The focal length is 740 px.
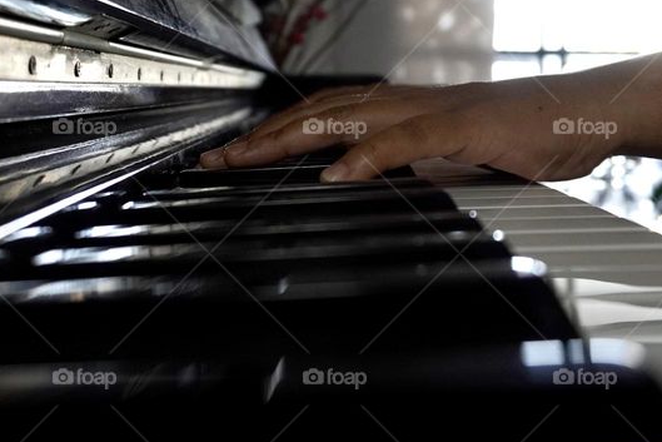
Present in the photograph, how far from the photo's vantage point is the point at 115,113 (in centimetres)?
73

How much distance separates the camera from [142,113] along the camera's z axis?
828mm

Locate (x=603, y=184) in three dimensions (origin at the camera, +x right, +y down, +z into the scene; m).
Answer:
(1.57, -0.21, 4.33)

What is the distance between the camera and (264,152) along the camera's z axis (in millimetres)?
609

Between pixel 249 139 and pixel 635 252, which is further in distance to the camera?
pixel 249 139

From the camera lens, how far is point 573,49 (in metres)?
5.33

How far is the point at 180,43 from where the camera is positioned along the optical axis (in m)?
0.81

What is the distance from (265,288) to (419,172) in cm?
37

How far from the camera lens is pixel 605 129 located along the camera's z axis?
574 millimetres

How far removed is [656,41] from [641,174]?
1.14 metres

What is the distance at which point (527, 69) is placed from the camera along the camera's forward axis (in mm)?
5161

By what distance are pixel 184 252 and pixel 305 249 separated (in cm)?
5

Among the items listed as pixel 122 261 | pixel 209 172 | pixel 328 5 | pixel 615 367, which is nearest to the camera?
pixel 615 367

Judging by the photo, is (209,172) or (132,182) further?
(209,172)

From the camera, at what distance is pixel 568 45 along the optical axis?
531 cm

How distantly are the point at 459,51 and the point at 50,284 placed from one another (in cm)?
472

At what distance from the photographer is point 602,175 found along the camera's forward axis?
14.1 ft

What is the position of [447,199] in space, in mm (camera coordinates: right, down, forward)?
(67, -13, 429)

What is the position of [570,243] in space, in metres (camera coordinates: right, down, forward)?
(0.10, 0.01, 0.33)

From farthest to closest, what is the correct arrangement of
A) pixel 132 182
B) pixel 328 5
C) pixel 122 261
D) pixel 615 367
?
pixel 328 5, pixel 132 182, pixel 122 261, pixel 615 367

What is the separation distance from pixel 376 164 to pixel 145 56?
0.42m

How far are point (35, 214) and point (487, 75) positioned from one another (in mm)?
4755

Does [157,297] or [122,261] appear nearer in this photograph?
[157,297]
